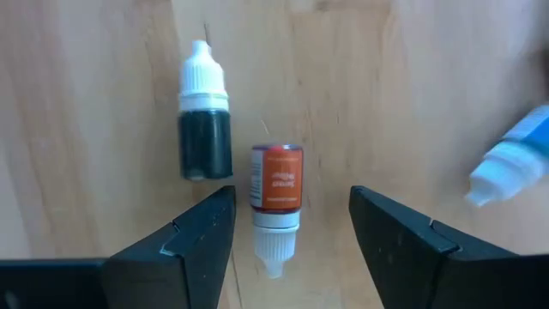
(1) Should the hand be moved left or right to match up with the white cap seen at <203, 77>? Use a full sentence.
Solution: Compared with the jaws, the white cap seen at <203, 77> is off to the left.
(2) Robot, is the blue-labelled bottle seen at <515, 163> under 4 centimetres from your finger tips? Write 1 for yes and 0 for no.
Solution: 0
